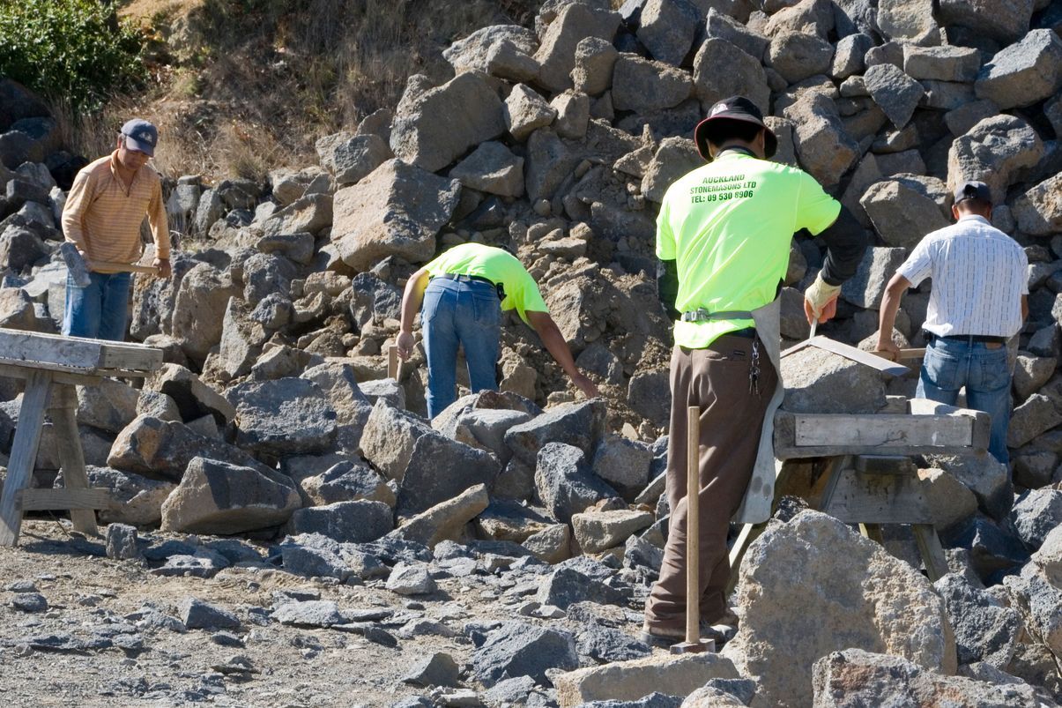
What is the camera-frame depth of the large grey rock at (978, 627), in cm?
832.8
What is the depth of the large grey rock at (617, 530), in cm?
1171.9
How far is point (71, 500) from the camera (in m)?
11.375
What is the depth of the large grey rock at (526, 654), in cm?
814.1
